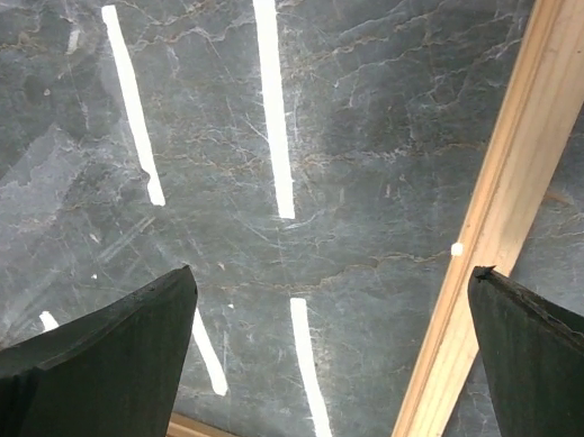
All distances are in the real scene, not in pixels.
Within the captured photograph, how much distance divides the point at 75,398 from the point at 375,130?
0.131 m

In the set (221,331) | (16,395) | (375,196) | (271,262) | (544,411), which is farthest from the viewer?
(221,331)

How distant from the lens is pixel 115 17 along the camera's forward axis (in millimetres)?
195

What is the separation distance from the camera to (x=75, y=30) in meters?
0.204

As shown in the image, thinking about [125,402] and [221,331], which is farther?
[221,331]

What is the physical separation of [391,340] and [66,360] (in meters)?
0.167

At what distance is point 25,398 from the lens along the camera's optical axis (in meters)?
0.072

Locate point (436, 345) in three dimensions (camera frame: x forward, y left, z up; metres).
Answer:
(0.210, -0.064, -0.056)

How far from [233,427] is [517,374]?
229 millimetres

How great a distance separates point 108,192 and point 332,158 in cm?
11.5

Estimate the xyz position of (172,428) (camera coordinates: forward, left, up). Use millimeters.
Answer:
(310, 74, -132)

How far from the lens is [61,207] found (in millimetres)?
258

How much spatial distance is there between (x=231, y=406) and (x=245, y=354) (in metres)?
0.047

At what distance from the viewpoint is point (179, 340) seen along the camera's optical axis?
13.6cm

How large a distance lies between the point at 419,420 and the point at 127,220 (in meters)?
0.169

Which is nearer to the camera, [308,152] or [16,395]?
[16,395]

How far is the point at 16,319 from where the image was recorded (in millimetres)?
322

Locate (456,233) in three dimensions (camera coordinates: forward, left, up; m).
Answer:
(0.186, -0.065, -0.006)

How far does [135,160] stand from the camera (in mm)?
225

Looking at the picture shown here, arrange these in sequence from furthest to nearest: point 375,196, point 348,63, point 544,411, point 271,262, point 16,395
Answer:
point 271,262, point 375,196, point 348,63, point 544,411, point 16,395

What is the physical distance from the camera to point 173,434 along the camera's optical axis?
1.014 ft

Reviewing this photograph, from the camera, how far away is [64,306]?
29.7 centimetres
